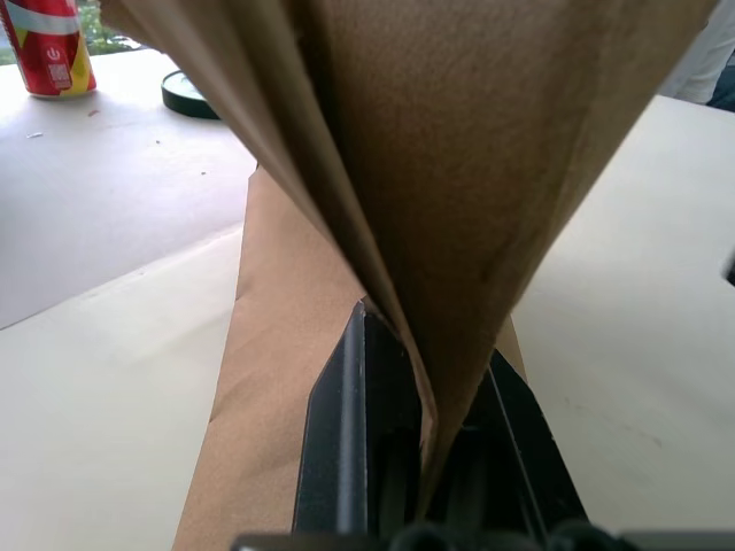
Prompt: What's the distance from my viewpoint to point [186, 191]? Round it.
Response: approximately 27 cm

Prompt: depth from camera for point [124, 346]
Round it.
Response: approximately 18 cm

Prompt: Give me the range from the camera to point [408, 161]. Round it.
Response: approximately 7 cm

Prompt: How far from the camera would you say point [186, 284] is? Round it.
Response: approximately 21 cm

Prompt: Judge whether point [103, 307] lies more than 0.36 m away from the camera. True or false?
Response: false

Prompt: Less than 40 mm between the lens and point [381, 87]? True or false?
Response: false

